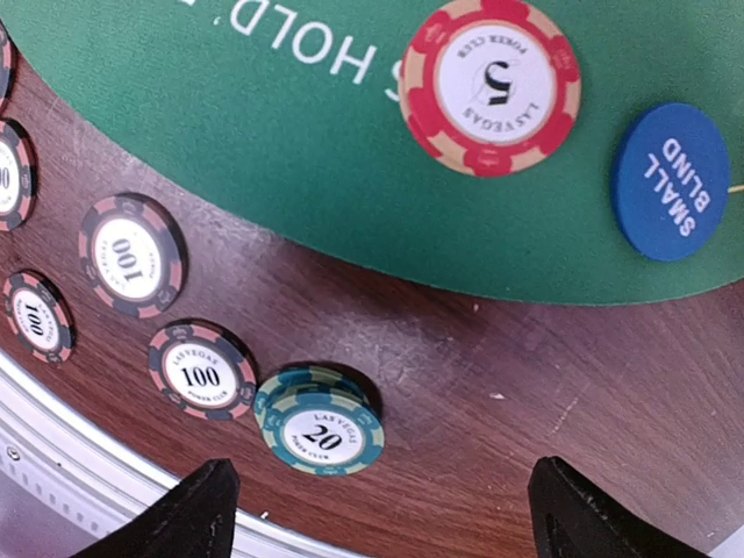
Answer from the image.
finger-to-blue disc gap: 5 inches
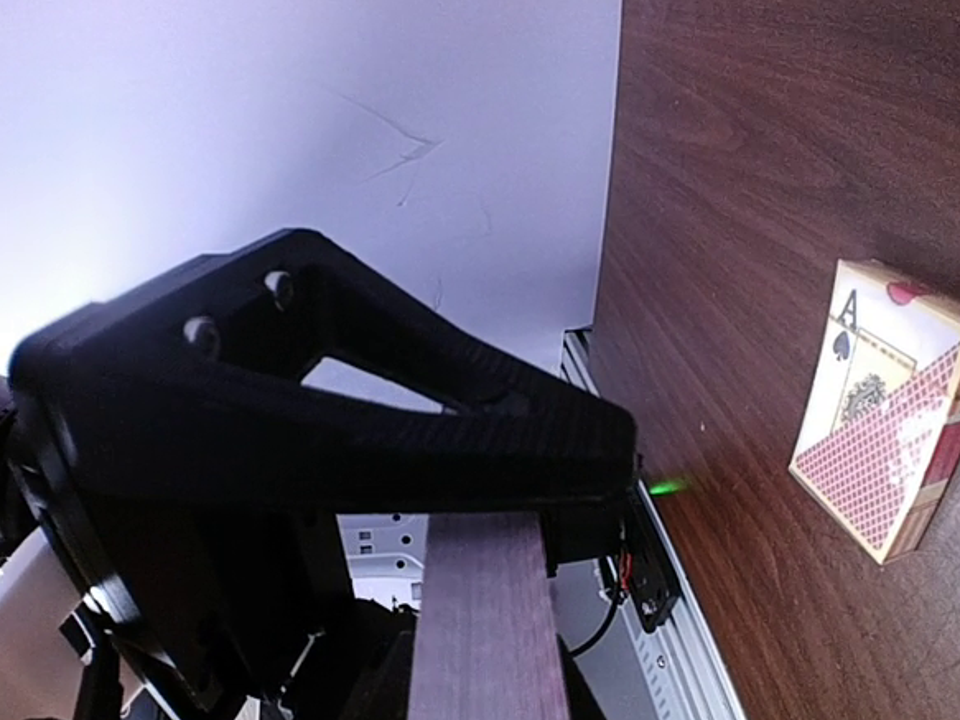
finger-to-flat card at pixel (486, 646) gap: 1 inch
